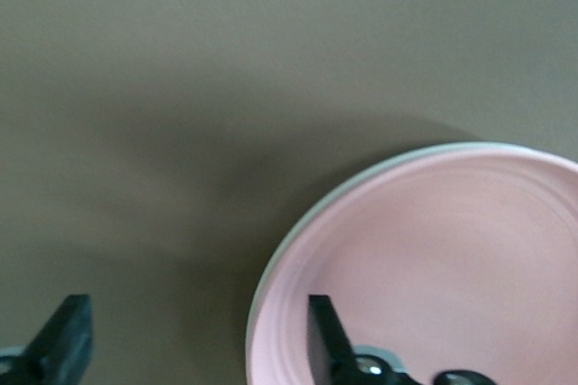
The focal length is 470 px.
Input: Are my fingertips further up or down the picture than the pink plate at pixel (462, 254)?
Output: down
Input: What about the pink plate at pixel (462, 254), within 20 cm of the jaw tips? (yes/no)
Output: yes
